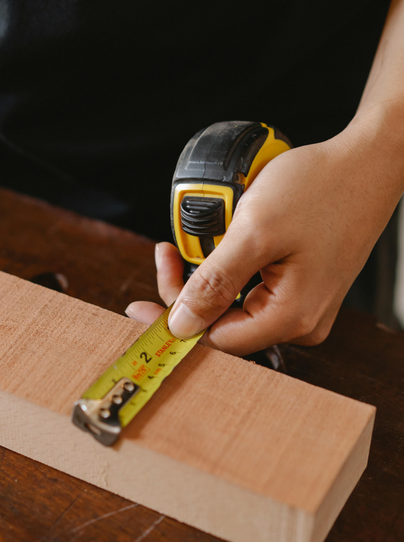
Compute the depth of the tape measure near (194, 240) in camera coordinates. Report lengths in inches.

12.5 inches

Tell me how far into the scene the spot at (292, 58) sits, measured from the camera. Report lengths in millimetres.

403 millimetres

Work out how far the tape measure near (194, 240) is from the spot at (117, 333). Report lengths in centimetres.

6.3 centimetres

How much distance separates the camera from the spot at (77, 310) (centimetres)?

31.0 centimetres

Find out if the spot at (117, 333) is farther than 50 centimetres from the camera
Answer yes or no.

no

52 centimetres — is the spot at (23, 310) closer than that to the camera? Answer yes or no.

yes

